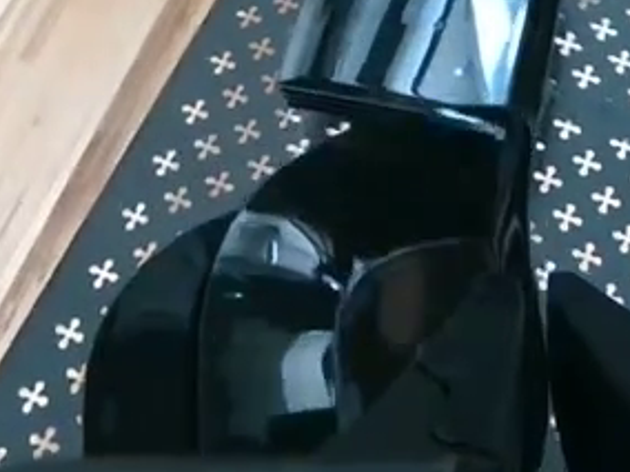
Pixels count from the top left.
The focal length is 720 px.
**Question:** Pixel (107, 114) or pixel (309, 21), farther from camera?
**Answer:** Pixel (107, 114)

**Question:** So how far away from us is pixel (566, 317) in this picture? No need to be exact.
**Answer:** 85 mm

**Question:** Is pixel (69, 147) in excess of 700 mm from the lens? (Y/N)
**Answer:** N

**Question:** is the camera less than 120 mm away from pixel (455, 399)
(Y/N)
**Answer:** Y

